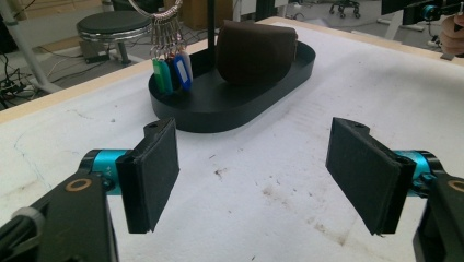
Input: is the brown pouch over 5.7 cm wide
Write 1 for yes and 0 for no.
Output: 1
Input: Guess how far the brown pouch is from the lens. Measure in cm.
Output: 31.3 cm
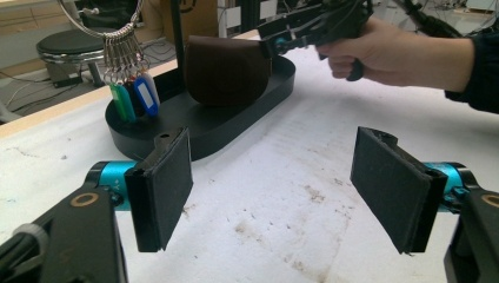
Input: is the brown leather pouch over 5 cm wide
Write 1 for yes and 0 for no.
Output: 1
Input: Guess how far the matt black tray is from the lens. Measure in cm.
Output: 33.2 cm
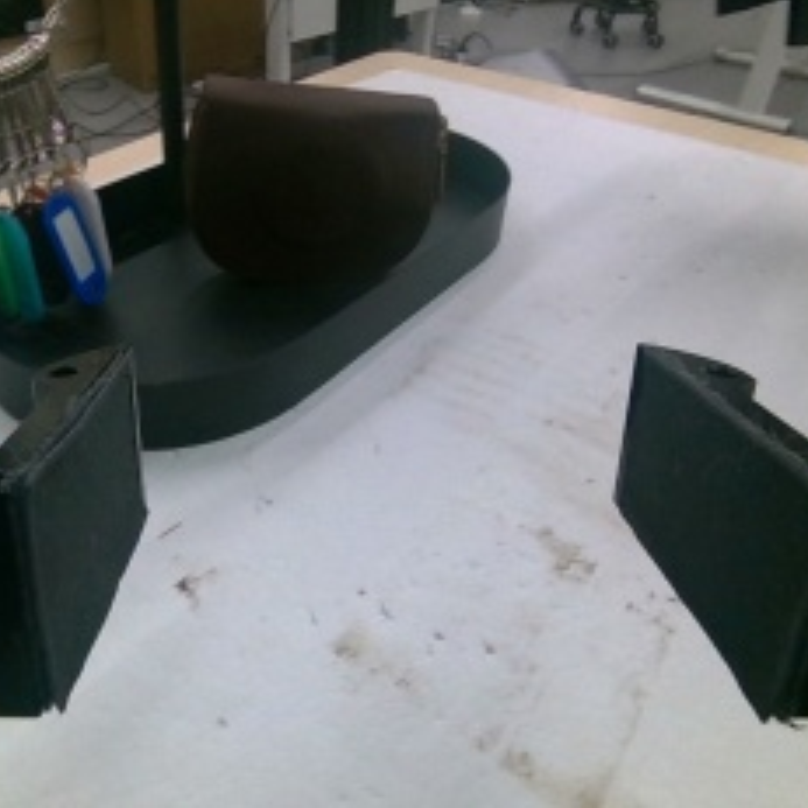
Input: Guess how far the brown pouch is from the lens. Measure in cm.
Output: 30.8 cm
